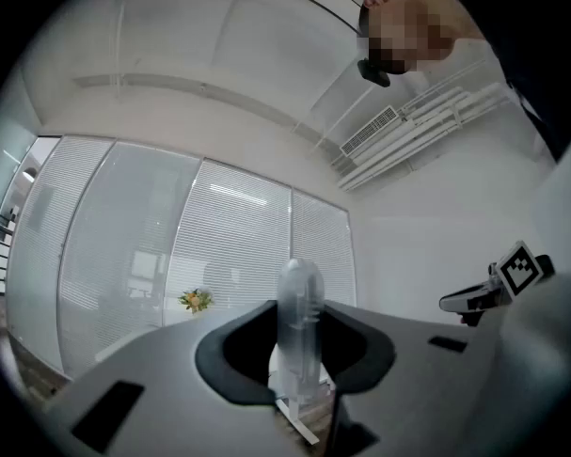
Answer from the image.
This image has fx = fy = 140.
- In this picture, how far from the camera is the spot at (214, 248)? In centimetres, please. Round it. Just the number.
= 103
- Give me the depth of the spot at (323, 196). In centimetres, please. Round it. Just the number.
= 179
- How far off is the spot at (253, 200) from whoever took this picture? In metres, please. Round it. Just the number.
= 1.31
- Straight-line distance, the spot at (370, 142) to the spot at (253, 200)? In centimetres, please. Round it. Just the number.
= 157
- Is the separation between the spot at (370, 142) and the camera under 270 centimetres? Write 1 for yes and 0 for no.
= 1
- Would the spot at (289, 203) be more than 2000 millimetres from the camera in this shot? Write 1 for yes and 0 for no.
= 0
